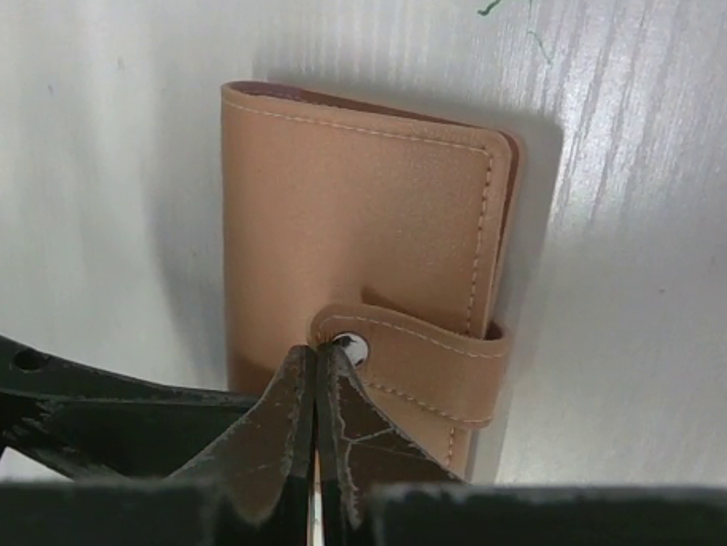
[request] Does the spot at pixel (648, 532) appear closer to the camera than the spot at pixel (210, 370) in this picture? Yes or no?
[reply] yes
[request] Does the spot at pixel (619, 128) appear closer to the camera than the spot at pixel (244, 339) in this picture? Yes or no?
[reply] yes
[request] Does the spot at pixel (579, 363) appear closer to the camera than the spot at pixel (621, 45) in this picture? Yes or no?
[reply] no
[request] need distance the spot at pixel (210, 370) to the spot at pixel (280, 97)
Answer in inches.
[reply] 4.2 inches
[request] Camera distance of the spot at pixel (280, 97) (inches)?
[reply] 6.0 inches
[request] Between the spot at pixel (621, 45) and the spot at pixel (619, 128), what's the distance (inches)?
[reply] 0.6 inches
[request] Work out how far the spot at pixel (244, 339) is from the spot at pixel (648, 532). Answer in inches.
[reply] 6.1 inches
